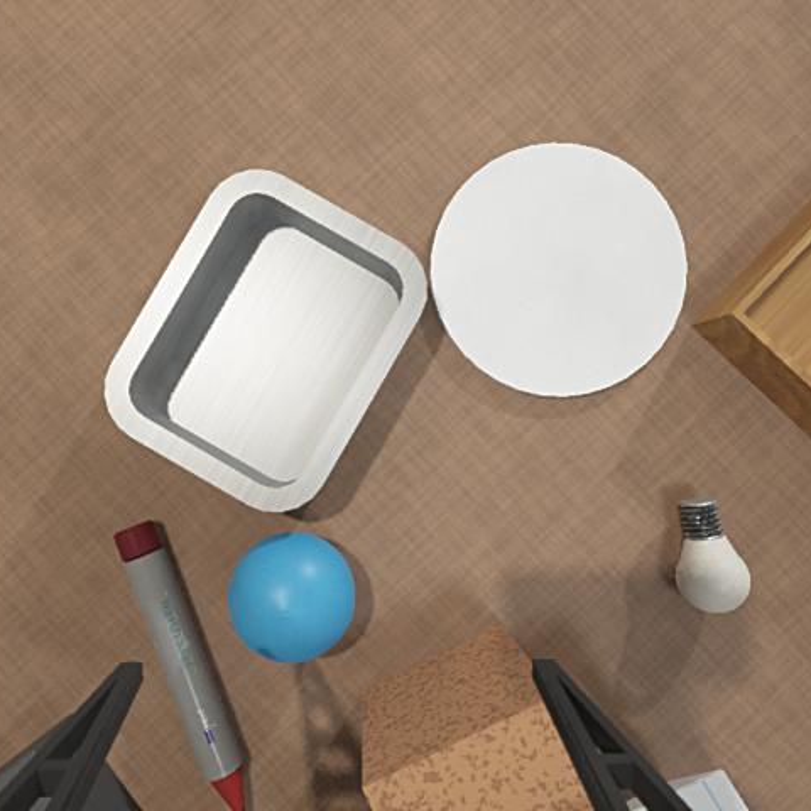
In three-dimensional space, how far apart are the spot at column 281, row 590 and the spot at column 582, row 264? 147 mm
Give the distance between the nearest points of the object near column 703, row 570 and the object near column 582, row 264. 45 mm
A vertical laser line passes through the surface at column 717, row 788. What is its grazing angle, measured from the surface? 58°
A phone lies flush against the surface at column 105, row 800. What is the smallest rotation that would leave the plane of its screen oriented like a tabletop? 90°
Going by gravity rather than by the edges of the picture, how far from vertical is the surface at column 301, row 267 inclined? 90°
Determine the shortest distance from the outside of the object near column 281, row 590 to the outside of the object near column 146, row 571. 19 mm
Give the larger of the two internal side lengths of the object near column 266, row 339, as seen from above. 77 mm
